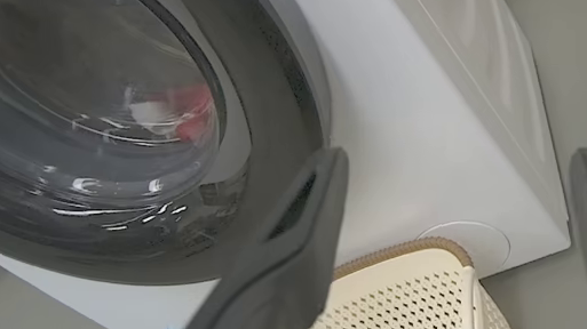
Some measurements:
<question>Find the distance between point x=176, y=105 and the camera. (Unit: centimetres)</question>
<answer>65.0 centimetres or so.</answer>
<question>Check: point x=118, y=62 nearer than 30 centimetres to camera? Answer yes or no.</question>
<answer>No.</answer>
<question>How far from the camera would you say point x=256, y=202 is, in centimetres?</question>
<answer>Depth: 54.0 centimetres.</answer>
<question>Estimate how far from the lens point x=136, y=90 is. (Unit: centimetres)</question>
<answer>65.4 centimetres or so.</answer>
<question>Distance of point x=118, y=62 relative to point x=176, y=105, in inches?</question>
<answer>roughly 2.9 inches</answer>
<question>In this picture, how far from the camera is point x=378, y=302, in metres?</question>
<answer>Maybe 0.665 metres.</answer>
